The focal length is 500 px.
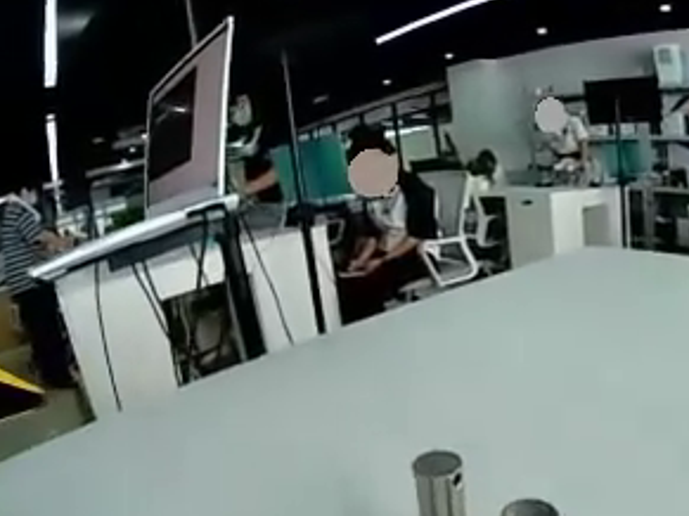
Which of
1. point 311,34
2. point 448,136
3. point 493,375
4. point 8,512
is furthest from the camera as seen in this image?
point 448,136

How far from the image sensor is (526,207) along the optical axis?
3.26m

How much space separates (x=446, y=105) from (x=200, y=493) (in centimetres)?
625.4

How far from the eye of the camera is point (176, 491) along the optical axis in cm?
28.7

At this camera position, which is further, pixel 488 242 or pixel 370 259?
pixel 488 242

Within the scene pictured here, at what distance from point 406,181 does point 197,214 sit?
6.244 ft

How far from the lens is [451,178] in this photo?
2.58 m

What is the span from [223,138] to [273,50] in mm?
1480

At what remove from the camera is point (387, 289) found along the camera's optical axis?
2358 mm

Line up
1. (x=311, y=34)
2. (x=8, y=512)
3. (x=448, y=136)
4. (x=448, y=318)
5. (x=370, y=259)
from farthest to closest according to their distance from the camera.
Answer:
(x=448, y=136), (x=370, y=259), (x=311, y=34), (x=448, y=318), (x=8, y=512)

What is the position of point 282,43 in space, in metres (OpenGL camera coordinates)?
(-0.234, 0.829, -1.784)

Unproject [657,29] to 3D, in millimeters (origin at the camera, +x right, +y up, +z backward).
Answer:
(3183, 2673, -4210)

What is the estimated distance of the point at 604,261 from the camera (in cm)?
80.2

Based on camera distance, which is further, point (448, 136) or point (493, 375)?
point (448, 136)

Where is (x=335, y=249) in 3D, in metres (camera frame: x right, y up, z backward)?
(-0.046, 0.042, -2.468)

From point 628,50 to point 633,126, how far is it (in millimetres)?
990

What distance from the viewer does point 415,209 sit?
93.61 inches

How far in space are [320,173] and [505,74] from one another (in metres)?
4.92

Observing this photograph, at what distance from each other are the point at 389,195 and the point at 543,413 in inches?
80.19

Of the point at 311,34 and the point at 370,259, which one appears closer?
the point at 311,34

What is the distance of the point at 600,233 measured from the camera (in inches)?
132.53

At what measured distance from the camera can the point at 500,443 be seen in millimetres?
290

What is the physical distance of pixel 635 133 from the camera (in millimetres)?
4360
